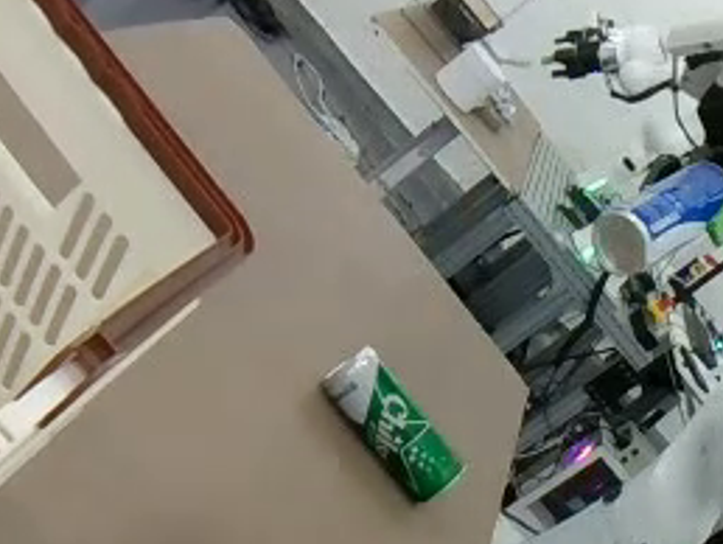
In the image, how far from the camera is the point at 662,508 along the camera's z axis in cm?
104.0

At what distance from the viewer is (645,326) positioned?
9.341 feet

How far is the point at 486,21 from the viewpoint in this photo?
2991mm

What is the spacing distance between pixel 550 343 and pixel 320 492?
237.2 cm

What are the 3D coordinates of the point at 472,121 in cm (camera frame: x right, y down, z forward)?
(29.2, -40.9, 272.7)

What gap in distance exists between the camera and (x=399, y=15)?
2.81 meters

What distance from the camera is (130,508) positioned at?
0.57 m

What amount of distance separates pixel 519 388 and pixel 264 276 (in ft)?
1.53

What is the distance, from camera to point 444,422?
3.213ft

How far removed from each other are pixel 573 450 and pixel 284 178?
2358mm

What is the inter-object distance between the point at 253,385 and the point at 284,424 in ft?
0.12

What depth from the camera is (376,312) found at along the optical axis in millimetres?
1019

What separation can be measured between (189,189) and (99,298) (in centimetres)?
6.8

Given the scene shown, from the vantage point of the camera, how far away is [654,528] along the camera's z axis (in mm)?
1042

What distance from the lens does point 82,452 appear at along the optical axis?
56.4 centimetres

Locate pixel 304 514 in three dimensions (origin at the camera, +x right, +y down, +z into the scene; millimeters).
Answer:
(-43, 168, 697)

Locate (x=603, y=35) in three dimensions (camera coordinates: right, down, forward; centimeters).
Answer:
(67.4, -68.8, 279.9)
